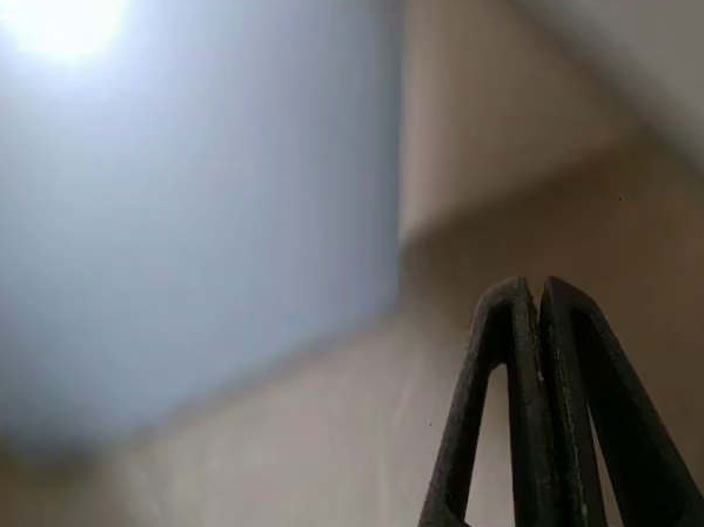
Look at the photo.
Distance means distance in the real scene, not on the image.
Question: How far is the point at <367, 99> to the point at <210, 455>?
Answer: I get 23.6 inches.

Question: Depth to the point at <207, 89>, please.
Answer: Estimated at 31.1 inches.

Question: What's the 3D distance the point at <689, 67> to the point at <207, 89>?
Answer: About 19.6 inches, straight-line.

